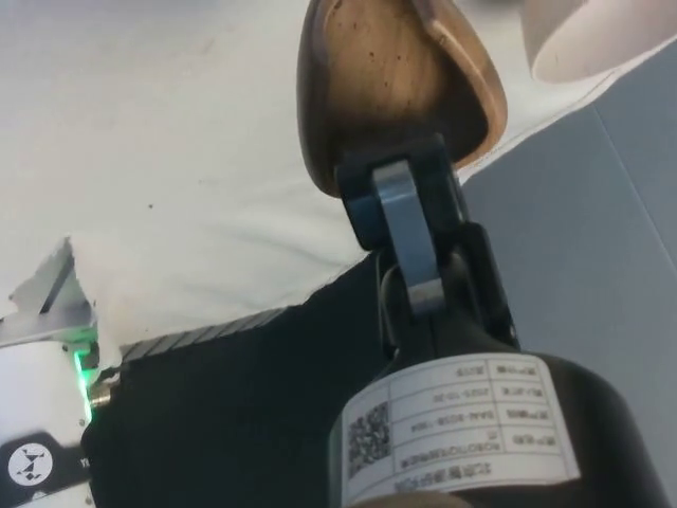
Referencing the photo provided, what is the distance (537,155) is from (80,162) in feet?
3.691

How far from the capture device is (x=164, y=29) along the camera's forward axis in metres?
0.296

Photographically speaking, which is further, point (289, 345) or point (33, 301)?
point (289, 345)

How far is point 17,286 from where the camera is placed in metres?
0.523

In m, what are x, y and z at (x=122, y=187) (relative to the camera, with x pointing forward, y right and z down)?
(0.429, -0.145, -0.052)

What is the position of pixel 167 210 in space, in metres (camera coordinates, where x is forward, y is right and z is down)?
(0.493, -0.132, -0.042)

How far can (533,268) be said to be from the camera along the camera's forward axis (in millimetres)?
1399

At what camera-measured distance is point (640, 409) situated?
126.7 centimetres

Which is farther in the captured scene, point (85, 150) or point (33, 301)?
point (33, 301)

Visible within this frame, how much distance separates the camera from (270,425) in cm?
107.7

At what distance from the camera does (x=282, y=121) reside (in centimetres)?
42.4

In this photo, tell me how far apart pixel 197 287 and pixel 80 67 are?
0.448m

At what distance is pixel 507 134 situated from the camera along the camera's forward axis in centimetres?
62.2

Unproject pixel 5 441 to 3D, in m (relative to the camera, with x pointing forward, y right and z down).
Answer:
(0.587, -0.303, 0.160)

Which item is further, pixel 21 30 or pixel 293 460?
pixel 293 460

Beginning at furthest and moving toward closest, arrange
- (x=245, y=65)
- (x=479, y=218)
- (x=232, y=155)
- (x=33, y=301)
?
(x=479, y=218) > (x=33, y=301) > (x=232, y=155) > (x=245, y=65)

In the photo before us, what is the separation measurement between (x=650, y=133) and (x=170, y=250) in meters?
0.948

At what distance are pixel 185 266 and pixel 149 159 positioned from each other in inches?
9.61

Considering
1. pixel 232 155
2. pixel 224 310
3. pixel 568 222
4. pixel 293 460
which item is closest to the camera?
pixel 232 155

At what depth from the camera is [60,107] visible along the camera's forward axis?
0.323 m

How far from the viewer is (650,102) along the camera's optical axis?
115.8 cm

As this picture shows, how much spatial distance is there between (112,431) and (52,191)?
0.640 m

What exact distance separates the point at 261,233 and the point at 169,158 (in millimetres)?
221
